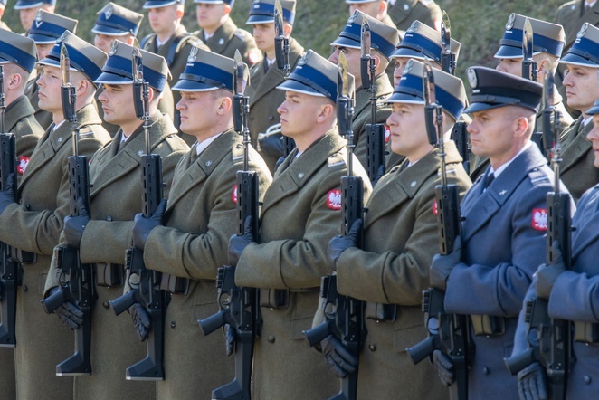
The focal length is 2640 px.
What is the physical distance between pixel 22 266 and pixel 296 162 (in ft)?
12.1

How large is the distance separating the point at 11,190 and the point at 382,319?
4.91m

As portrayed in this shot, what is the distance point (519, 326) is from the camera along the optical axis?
406 inches

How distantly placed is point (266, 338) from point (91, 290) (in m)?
2.08

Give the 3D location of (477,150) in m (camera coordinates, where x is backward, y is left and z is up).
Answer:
(-11.26, -0.76, 0.21)

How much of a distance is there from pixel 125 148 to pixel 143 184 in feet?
2.54

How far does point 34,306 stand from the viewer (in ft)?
51.8

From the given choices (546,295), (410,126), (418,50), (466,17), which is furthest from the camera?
(466,17)

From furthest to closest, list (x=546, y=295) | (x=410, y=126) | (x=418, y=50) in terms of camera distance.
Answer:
(x=418, y=50) > (x=410, y=126) > (x=546, y=295)

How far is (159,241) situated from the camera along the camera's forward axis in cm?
1343

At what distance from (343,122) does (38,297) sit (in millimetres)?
3928

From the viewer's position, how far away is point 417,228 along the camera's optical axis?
11547mm

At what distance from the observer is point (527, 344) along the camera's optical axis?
33.4ft

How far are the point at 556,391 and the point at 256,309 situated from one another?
328cm

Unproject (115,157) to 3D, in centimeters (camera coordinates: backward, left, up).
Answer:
(-1477, 103, 24)

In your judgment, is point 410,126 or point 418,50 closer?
point 410,126

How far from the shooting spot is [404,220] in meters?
11.8

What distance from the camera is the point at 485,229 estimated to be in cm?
1096

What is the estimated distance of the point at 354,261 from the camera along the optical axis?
457 inches

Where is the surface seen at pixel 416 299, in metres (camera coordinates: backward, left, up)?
(-11.44, -0.51, -0.43)

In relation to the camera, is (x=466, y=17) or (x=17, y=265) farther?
(x=466, y=17)

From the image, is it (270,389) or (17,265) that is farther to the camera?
(17,265)

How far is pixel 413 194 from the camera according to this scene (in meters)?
11.7
